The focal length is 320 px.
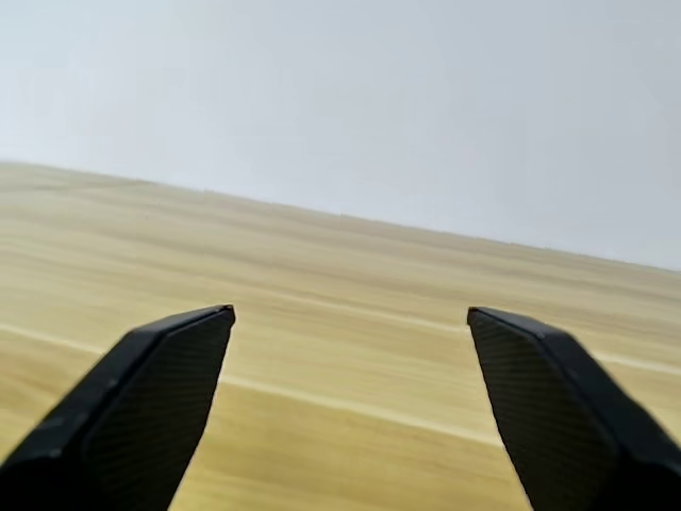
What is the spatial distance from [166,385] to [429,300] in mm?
279

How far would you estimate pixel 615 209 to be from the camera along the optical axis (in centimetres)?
47.9

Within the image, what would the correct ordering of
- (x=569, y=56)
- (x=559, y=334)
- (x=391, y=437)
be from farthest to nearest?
(x=569, y=56), (x=391, y=437), (x=559, y=334)

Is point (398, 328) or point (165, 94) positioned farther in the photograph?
point (165, 94)

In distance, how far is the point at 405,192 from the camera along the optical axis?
51.4 cm

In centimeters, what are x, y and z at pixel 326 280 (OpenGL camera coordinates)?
(-1.8, -0.8, -33.0)

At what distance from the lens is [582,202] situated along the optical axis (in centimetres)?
48.4

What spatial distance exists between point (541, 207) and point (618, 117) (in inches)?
5.78

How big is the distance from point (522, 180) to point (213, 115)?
487 mm

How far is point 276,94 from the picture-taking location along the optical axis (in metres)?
0.48

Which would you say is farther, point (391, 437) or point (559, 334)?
point (391, 437)

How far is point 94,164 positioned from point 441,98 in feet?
1.94

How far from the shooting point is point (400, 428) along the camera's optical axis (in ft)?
0.55

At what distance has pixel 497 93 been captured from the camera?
1.477 feet

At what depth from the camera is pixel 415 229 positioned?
0.53 metres

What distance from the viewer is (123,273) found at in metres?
0.28

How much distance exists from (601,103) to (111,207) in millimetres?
698

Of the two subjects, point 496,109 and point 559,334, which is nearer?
point 559,334

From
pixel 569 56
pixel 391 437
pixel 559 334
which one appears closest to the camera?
pixel 559 334

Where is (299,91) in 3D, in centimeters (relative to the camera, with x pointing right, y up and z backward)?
(-6.6, 27.0, -47.9)

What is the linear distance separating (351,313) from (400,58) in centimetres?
38.1

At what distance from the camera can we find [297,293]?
29.9cm

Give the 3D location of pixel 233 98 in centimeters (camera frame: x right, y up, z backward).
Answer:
(-16.9, 26.6, -49.4)
